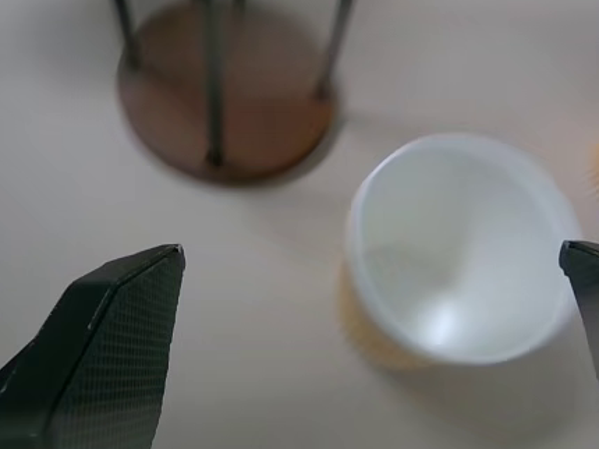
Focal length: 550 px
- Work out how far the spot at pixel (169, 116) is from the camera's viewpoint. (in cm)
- 25.6 cm.
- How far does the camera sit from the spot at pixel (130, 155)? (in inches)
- 10.0 in.
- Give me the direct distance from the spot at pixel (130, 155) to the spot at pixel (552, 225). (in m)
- 0.180 m.
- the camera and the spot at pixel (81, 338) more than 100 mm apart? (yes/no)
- No.
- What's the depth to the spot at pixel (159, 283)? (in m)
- 0.092 m.
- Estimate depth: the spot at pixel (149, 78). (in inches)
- 10.3 in.
